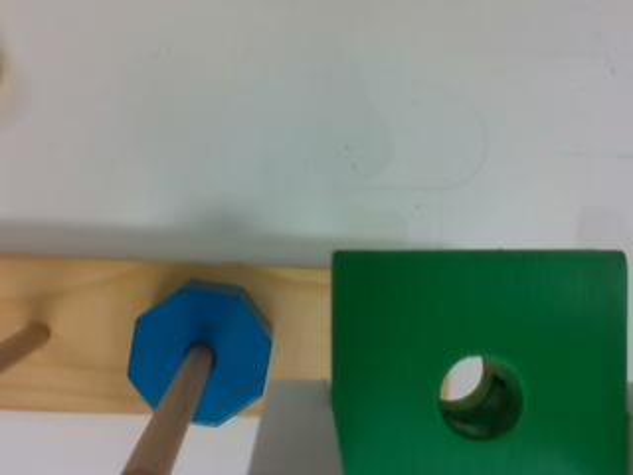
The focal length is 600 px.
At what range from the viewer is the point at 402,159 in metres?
0.354

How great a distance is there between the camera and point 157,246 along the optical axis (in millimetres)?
351

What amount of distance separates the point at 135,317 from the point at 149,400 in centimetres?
5.1

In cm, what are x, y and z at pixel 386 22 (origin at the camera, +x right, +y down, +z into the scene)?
(3.9, -12.2, 34.8)

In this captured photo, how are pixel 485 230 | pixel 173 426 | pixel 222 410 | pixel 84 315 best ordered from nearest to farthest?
1. pixel 173 426
2. pixel 222 410
3. pixel 84 315
4. pixel 485 230

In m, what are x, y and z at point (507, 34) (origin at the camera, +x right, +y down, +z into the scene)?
(0.109, -0.116, 0.351)

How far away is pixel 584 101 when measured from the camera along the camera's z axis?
1.167 feet

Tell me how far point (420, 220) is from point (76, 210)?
0.198 meters

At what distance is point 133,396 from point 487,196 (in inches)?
9.13

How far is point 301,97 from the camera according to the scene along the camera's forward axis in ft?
1.144

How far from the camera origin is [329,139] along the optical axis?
0.351 m

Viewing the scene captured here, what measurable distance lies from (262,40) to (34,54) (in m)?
0.127

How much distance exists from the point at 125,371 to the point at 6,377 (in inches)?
2.54

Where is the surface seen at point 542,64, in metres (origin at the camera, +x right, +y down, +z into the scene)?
(0.130, -0.099, 0.353)

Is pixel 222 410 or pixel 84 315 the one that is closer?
pixel 222 410

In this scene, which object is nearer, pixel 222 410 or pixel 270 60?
pixel 222 410

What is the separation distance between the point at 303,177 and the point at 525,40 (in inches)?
5.89

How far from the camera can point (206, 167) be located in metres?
0.349

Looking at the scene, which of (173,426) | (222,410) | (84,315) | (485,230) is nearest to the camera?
(173,426)

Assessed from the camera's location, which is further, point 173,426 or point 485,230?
point 485,230

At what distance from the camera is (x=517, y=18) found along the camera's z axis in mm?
351

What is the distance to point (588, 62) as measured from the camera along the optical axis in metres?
0.354

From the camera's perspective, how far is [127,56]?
0.343m
